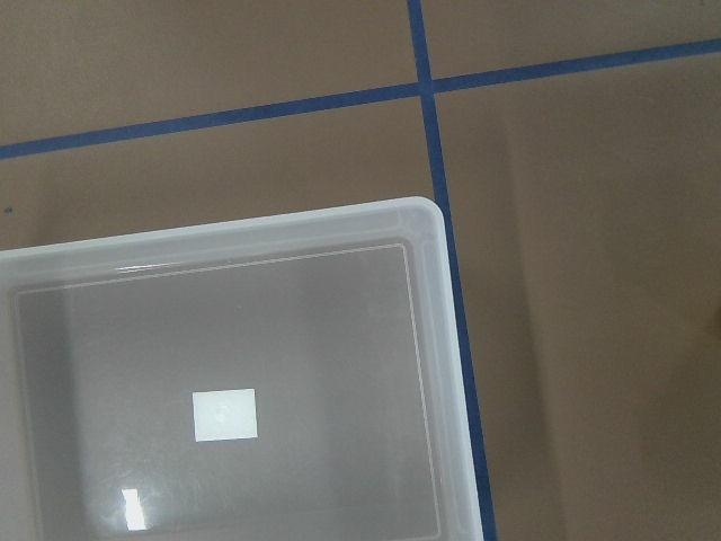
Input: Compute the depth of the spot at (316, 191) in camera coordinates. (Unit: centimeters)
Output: 38.1
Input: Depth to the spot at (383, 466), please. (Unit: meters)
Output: 0.373
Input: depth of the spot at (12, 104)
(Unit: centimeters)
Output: 39.0
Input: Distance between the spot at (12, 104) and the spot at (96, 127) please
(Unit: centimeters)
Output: 6.7
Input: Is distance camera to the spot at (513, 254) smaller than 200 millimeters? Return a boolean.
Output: false
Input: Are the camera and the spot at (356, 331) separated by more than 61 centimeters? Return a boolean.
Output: false
